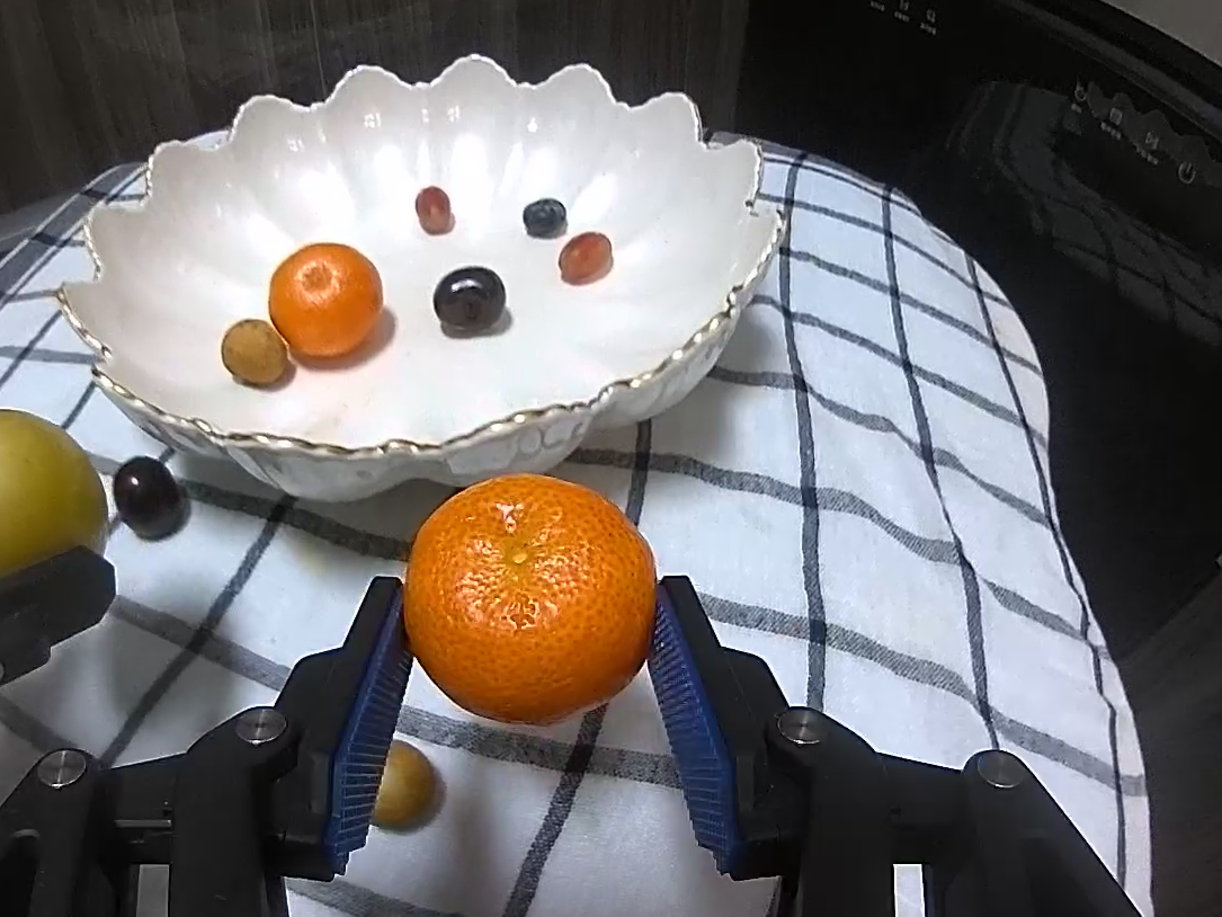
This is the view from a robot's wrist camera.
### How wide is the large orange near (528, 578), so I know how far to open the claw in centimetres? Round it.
4

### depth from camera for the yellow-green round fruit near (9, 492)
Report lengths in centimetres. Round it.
11

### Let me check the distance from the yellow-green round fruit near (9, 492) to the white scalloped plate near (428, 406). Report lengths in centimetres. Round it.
16

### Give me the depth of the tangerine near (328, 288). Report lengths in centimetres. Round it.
25

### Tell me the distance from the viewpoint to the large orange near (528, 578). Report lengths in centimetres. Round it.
10

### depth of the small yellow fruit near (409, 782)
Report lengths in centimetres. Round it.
15

